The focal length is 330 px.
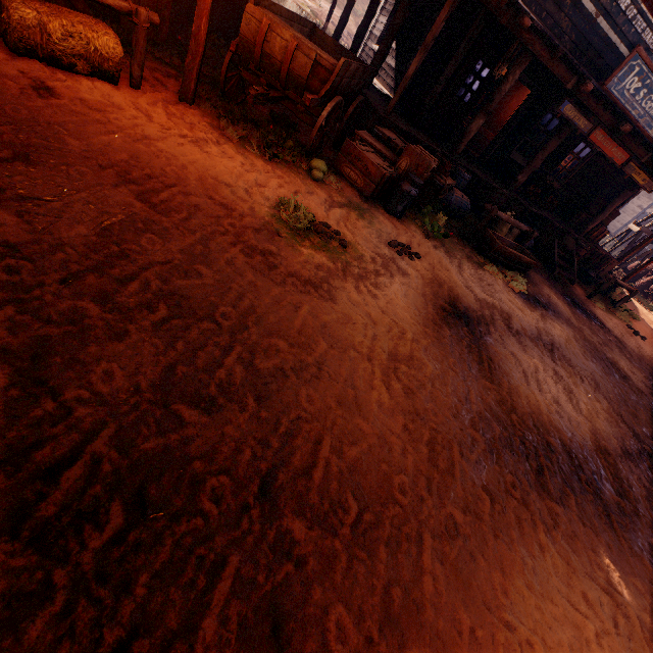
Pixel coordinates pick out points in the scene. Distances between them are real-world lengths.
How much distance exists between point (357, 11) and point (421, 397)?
3932 centimetres

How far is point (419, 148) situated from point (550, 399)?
204 inches

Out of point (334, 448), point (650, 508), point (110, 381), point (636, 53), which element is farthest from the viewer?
point (636, 53)

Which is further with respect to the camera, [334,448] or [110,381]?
[334,448]

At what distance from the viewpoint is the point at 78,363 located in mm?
1987

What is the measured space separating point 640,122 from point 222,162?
11.0 m

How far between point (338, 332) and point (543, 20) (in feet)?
35.0

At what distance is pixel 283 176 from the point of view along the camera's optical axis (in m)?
5.17

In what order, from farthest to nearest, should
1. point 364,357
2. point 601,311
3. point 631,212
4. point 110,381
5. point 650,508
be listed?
point 631,212
point 601,311
point 650,508
point 364,357
point 110,381

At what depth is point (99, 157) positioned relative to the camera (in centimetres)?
330

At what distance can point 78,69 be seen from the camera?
4.11 metres

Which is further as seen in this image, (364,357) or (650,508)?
(650,508)

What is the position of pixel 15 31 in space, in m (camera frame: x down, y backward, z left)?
(-3.27, -3.61, 3.43)

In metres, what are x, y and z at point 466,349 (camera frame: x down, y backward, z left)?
(0.32, -4.48, -1.93)

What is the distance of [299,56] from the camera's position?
4.61 metres

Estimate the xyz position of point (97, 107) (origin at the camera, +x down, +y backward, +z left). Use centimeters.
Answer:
(-260, -388, 272)

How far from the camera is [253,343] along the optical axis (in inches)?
108

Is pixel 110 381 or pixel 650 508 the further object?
pixel 650 508

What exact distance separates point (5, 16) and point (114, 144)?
175 centimetres

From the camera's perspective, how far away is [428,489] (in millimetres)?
2643

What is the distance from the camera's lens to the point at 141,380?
82.2 inches

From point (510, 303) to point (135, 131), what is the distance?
685 cm

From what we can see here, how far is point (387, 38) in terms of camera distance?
846cm
